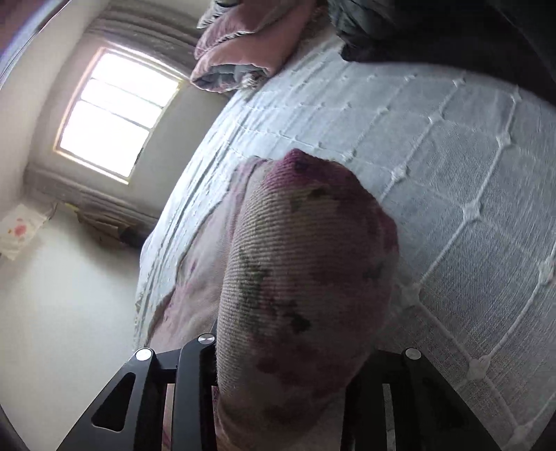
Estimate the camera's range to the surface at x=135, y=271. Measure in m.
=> 2.10 m
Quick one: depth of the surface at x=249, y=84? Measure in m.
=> 0.73 m
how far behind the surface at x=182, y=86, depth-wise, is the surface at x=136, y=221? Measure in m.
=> 0.41 m
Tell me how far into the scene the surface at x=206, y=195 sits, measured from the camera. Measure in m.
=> 0.59 m
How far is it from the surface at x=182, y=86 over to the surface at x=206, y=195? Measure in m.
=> 2.20 m
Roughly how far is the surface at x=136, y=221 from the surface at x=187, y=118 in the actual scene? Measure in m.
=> 1.36 m
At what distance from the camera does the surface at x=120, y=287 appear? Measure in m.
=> 1.77 m
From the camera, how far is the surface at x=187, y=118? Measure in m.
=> 1.99 m
